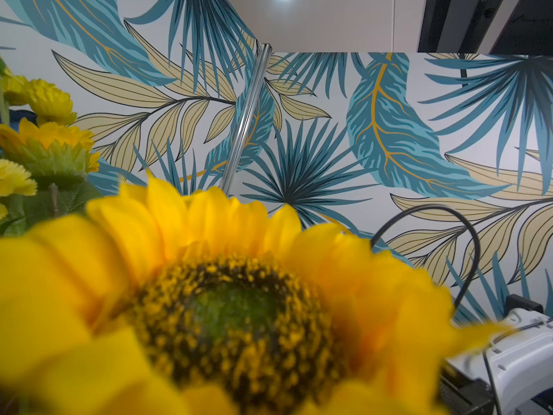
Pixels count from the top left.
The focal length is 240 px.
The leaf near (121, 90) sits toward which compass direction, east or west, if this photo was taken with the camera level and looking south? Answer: east
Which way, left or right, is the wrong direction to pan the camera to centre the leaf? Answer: right
